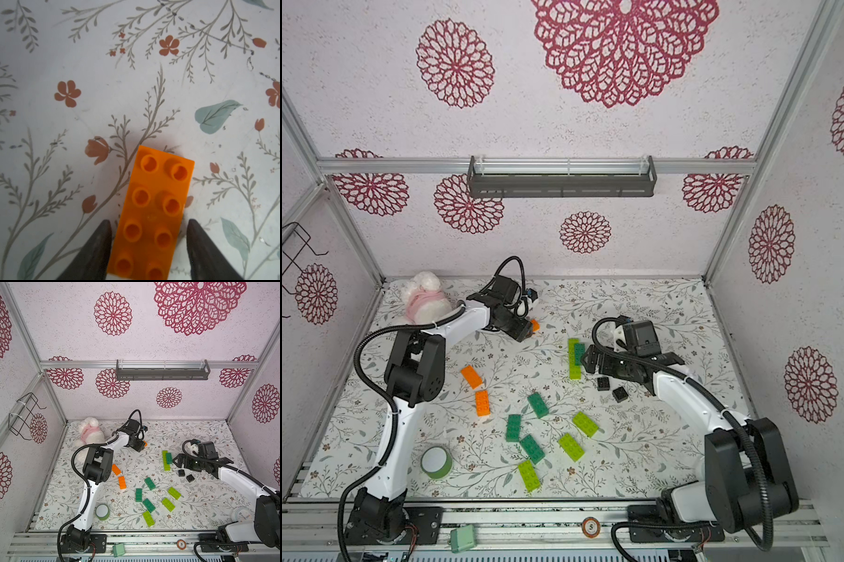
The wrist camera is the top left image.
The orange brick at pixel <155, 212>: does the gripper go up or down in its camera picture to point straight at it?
Move the hand up.
